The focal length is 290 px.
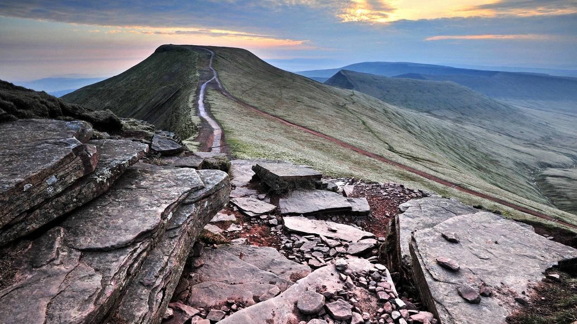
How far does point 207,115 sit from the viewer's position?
187 feet

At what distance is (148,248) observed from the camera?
7855 mm

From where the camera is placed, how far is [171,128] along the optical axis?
2226 inches

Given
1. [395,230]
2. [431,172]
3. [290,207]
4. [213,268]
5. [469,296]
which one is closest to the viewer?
[469,296]

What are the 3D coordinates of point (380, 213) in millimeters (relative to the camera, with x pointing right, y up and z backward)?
(6243, -3519, -19391)

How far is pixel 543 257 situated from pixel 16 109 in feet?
67.6

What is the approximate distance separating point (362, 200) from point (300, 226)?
6.71 m

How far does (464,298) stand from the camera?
331 inches

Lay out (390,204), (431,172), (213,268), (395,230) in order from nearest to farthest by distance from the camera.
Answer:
(213,268), (395,230), (390,204), (431,172)

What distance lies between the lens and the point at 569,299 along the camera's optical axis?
25.8ft

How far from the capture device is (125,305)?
666 cm

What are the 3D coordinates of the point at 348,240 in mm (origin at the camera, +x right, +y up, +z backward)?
(2819, -3716, -13531)

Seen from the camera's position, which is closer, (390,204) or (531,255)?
(531,255)

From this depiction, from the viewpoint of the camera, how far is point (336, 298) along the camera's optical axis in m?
8.43

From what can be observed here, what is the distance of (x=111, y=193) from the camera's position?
9102 millimetres

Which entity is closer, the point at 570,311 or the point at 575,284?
the point at 570,311

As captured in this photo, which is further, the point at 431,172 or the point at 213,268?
the point at 431,172

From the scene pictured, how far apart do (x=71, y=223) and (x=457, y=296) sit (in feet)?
36.2

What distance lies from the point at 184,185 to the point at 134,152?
234 cm

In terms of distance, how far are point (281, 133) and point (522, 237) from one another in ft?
160

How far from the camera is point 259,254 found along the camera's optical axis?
1145 centimetres

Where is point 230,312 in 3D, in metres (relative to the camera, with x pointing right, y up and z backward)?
(-1.62, -4.22, -8.01)

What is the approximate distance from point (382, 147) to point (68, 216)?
229 feet
